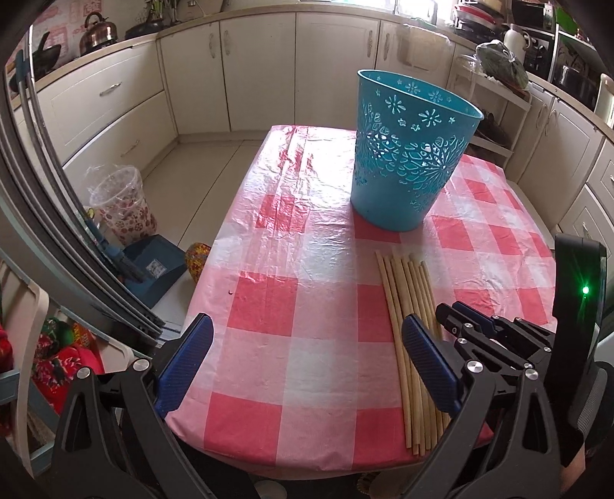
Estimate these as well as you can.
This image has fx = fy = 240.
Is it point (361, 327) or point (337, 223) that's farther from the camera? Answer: point (337, 223)
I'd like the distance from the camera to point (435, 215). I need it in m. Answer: approx. 0.287 m
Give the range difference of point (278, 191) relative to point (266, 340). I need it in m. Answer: approx. 0.115 m
